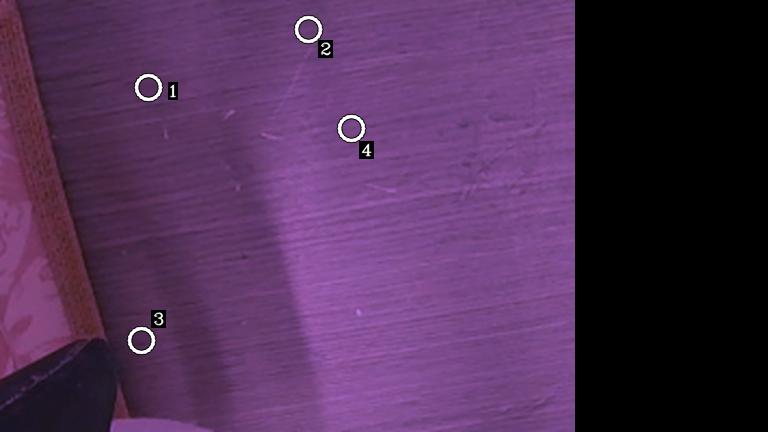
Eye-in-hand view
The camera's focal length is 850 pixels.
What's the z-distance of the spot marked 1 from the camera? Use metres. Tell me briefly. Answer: About 0.328m from the camera.
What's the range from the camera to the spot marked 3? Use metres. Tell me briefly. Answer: 0.357m, roughly.
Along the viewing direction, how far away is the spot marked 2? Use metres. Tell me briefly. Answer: Depth: 0.319m.
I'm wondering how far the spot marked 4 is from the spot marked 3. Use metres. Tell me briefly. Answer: Around 0.124m, point to point.
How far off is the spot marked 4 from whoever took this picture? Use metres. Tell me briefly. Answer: Maybe 0.328m.
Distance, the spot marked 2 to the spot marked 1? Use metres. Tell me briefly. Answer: Around 0.064m.
